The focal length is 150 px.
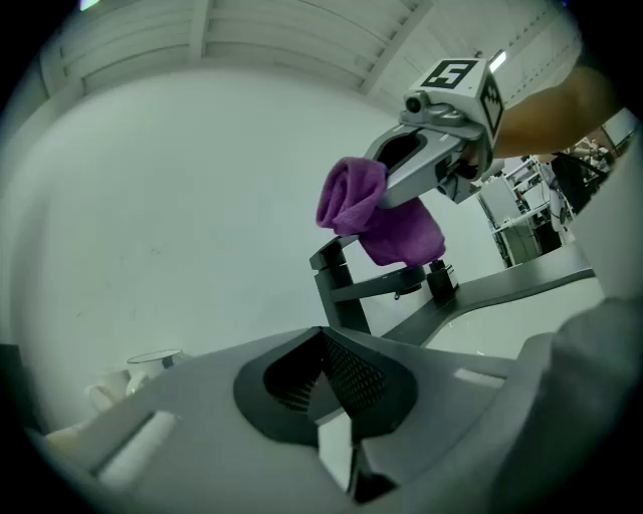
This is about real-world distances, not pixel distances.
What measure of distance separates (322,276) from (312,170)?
292 mm

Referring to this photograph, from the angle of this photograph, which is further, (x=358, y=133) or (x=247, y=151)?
(x=358, y=133)

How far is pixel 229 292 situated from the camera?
0.682ft

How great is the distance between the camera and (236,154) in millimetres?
291

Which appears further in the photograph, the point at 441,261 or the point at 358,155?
the point at 358,155

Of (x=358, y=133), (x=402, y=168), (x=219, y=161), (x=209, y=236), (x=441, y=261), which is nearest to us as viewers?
(x=402, y=168)

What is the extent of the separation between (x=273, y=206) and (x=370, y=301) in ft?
0.905

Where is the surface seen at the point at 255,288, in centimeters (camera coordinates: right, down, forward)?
(-10.5, 5.4, 22.6)

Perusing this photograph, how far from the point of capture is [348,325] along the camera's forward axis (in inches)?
7.53

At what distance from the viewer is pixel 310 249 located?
0.287 m

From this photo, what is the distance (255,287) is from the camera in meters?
0.226

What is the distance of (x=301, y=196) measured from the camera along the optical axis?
0.320 m

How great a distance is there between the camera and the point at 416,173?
101 millimetres

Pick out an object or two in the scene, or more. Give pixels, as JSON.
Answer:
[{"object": "dark faucet", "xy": [348, 286]}]

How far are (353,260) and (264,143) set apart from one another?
1.242 ft

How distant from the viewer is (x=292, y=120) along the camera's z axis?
418 mm

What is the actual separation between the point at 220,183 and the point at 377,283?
33.0cm

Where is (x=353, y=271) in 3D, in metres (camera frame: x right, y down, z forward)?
(0.064, 0.035, 0.308)
